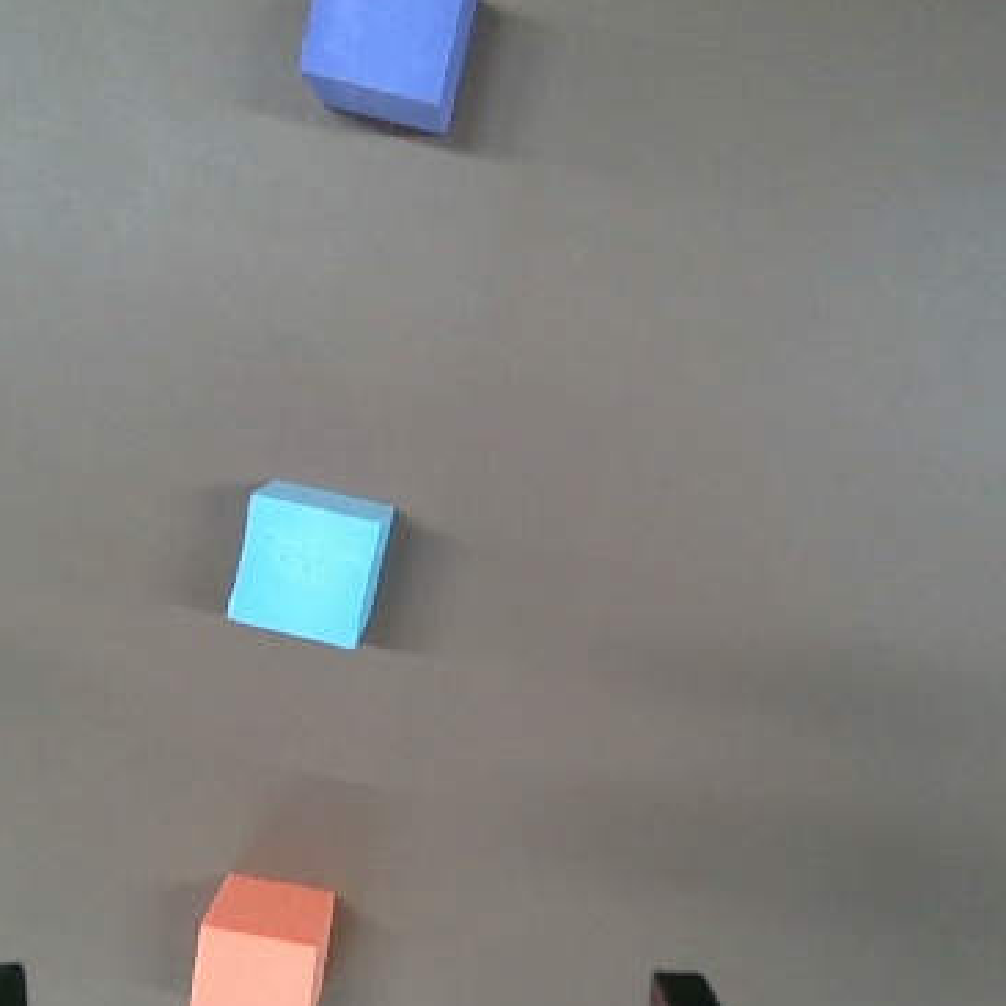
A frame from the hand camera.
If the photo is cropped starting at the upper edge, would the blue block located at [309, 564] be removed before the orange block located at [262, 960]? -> Yes
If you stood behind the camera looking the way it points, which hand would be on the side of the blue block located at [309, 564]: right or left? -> Left
